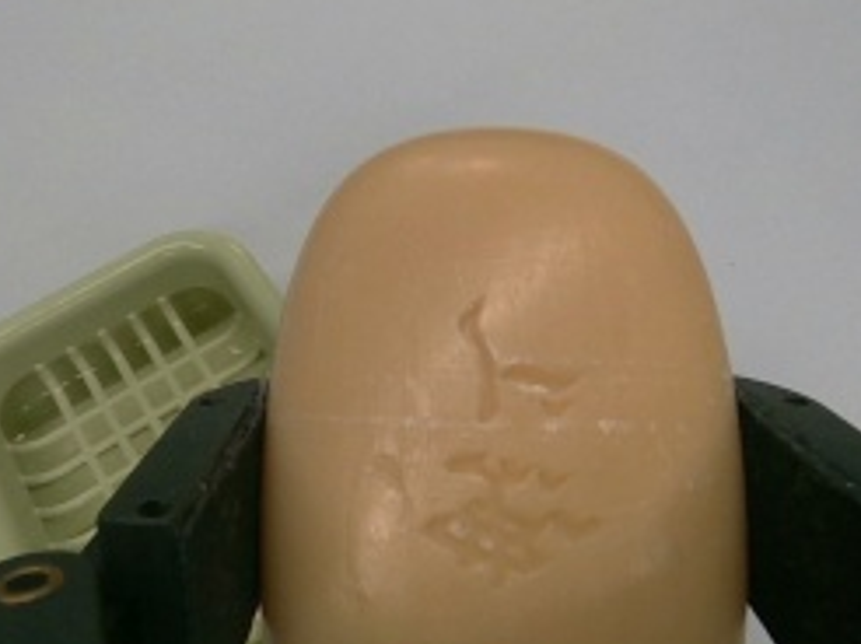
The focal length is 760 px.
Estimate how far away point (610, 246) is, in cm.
8.3
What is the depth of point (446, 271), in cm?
8.2
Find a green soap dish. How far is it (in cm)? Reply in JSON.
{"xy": [64, 386], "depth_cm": 19.6}
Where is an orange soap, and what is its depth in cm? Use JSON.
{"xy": [509, 589], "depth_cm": 7.2}
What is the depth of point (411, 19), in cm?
27.1
